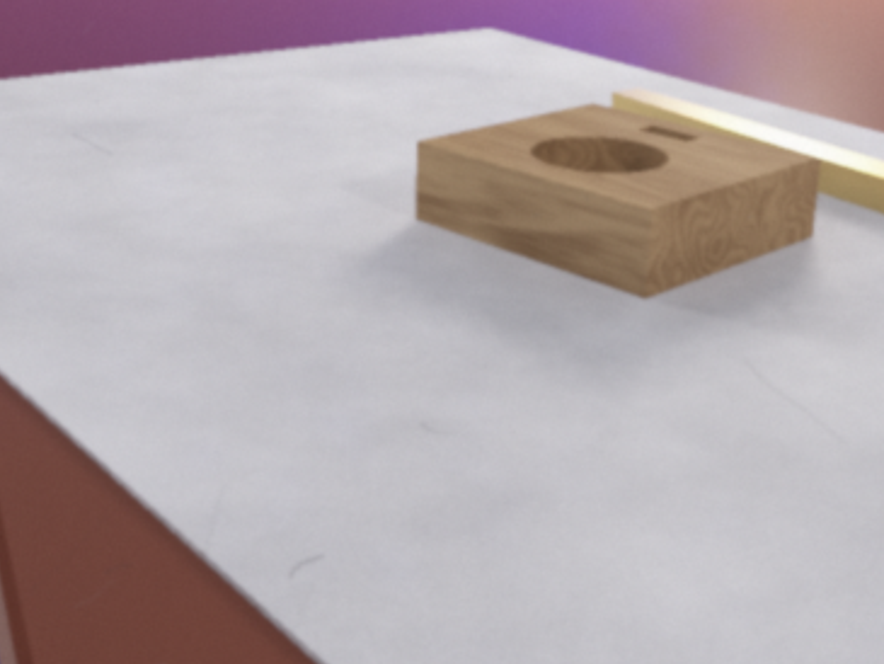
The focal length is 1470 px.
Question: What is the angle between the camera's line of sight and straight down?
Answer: 68 deg.

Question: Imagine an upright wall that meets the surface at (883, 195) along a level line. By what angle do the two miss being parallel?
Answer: 0 deg.

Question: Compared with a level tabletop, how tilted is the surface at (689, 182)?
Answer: 1 deg.

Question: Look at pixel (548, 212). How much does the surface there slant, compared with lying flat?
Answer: 90 deg.

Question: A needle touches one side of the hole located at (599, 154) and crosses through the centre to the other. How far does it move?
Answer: 1.4 inches.

